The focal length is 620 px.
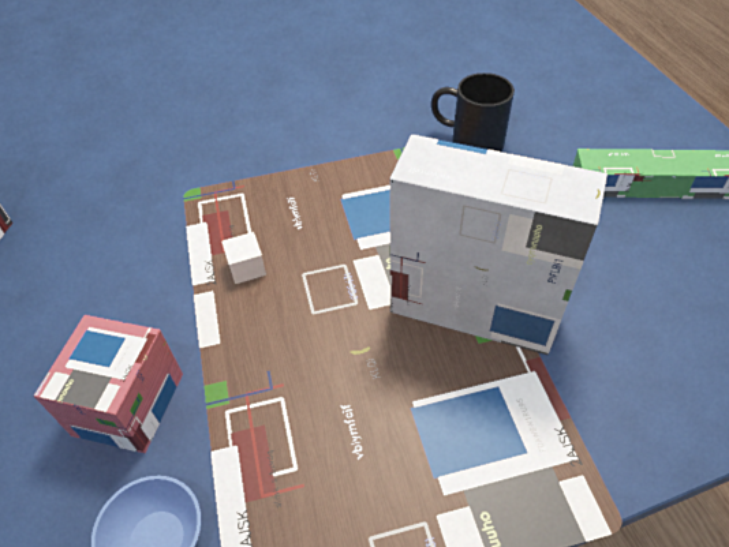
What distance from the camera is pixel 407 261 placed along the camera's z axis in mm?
622

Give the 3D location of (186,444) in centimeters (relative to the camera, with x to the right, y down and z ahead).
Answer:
(-17.5, 16.8, 60.9)

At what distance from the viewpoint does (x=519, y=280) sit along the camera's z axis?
585 mm

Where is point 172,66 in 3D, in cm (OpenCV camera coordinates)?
(-31.5, -34.1, 102.6)

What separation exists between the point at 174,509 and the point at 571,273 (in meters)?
0.42

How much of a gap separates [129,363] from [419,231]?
0.29 m

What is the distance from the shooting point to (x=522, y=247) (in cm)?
55.2

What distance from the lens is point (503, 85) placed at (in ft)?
2.73

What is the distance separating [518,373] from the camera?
25.47 inches

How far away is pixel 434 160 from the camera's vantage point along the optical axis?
55.7cm

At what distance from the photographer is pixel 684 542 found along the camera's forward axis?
125.1 centimetres

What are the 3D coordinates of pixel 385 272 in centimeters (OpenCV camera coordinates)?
(2.5, -0.2, 73.8)

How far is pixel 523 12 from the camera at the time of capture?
1.10 m

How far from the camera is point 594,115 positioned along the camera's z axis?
35.88 inches

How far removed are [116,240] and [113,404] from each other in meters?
0.30

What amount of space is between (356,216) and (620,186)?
335 mm
